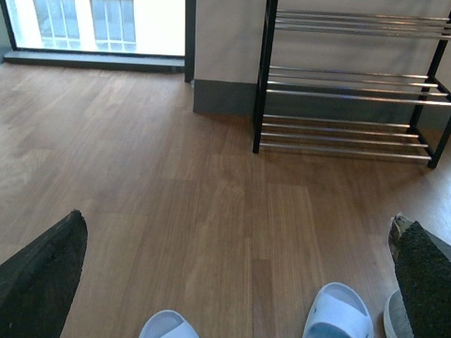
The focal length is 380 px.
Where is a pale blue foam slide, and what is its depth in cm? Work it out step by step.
Location: (339, 327)
Opposite edges: (306, 323), (372, 323)
Size in the image = 372 - 306 = 66 px
Physical size ≈ 10.8 cm
Depth = focal length · physical size / size in the image = 380 · 10.8 / 66 = 62.2 cm
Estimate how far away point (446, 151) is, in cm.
106.5
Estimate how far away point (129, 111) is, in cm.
126.0
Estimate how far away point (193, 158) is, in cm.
102.3
